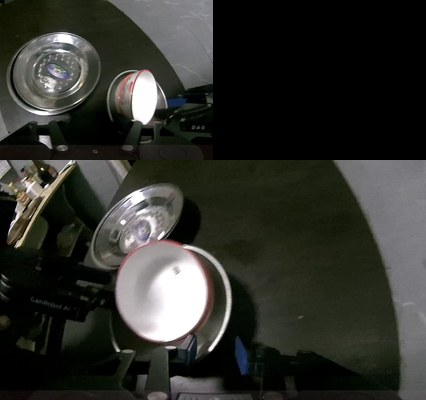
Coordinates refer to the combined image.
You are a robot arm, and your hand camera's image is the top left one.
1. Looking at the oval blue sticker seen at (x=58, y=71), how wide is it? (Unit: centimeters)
Approximately 2 cm.
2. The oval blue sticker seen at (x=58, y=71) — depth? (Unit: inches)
Approximately 8 in.
